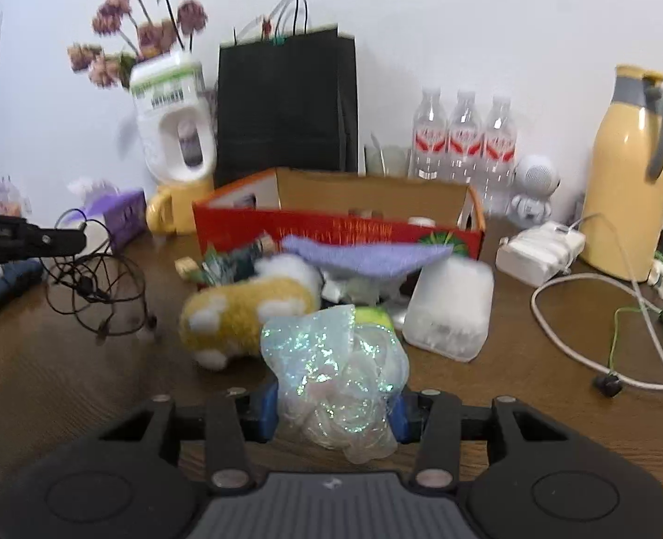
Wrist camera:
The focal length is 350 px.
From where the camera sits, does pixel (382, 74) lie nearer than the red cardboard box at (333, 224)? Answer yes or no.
no
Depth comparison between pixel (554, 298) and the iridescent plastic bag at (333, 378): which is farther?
pixel (554, 298)
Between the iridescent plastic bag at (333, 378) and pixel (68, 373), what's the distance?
approximately 25.6 cm
